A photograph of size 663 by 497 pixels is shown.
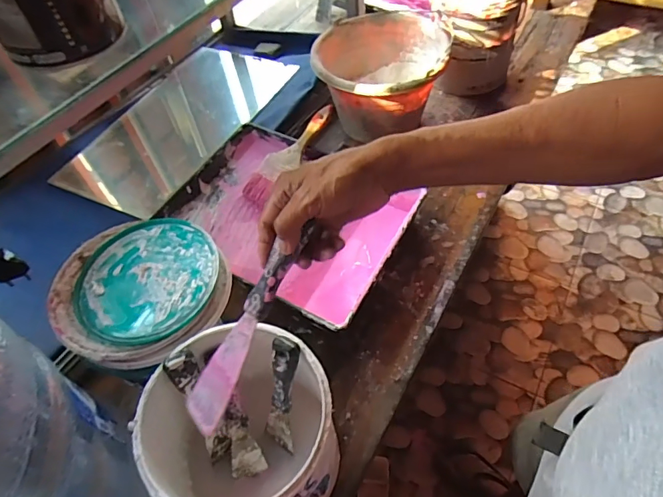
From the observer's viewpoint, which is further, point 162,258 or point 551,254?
point 551,254

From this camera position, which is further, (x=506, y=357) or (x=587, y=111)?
(x=506, y=357)

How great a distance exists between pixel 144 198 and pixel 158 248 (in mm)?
884

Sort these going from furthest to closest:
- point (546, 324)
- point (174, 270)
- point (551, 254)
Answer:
point (551, 254) > point (546, 324) > point (174, 270)

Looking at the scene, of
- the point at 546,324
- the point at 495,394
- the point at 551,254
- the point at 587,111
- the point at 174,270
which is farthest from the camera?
the point at 551,254

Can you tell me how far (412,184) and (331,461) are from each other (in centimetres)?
31.2

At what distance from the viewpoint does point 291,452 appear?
53.3 centimetres

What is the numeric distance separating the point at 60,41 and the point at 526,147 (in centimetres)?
54.4

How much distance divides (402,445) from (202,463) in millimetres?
870

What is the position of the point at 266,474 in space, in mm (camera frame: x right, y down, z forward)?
(-75, 261, 529)

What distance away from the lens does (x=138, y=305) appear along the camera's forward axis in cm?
50.4

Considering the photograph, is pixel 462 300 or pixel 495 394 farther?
pixel 462 300

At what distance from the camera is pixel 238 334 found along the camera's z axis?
1.313ft

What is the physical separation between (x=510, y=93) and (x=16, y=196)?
0.997 m

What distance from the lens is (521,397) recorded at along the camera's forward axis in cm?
133.4

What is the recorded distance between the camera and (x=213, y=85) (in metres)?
1.243

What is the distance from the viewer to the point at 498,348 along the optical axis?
1.425m

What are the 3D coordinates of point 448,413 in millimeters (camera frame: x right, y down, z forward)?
(335, 475, 1317)

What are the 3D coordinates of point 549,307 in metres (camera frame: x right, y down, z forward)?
(0.710, 0.193, 1.497)

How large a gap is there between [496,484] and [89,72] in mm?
1226

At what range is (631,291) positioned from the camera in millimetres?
1506

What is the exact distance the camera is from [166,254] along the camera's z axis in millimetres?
542

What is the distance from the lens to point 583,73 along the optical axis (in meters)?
2.263
